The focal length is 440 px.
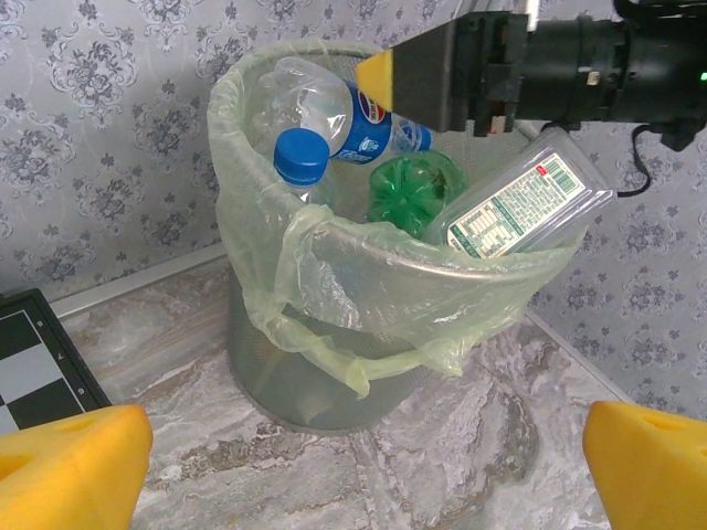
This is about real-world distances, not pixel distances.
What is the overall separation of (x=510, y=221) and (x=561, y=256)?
36mm

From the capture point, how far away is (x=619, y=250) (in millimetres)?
596

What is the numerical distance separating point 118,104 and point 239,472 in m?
0.338

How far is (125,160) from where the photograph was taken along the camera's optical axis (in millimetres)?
408

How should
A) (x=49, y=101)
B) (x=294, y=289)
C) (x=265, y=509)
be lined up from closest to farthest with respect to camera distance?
(x=294, y=289), (x=49, y=101), (x=265, y=509)

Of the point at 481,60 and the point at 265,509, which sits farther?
the point at 265,509

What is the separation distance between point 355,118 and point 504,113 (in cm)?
9.8

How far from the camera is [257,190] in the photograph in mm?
217

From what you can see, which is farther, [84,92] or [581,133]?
[581,133]

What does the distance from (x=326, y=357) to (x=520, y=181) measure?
159mm

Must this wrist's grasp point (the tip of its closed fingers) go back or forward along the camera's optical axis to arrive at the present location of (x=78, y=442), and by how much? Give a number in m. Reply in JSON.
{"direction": "back", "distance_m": 0.020}

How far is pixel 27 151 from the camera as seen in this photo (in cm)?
34.2

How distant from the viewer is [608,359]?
0.661 meters

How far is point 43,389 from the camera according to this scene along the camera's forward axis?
0.347m

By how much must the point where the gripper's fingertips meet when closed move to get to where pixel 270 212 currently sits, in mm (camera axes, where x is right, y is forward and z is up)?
(-44, 118, 61)

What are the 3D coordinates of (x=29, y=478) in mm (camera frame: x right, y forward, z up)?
(-48, 63, -31)

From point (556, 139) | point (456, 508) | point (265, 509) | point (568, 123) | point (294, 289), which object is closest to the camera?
point (294, 289)

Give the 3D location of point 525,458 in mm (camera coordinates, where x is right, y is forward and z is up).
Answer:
(185, 479, -215)

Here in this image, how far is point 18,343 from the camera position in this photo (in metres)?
0.364

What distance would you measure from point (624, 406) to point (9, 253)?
0.482 m

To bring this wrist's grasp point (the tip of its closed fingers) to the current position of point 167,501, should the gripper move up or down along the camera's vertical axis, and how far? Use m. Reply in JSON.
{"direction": "down", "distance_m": 0.161}

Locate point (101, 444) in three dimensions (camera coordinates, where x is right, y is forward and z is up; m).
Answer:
(-0.047, 0.078, -0.032)

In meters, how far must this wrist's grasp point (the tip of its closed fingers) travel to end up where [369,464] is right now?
0.370

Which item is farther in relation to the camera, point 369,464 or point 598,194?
point 369,464

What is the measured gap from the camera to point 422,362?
284 mm

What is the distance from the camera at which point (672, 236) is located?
0.545 meters

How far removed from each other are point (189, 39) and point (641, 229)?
574 millimetres
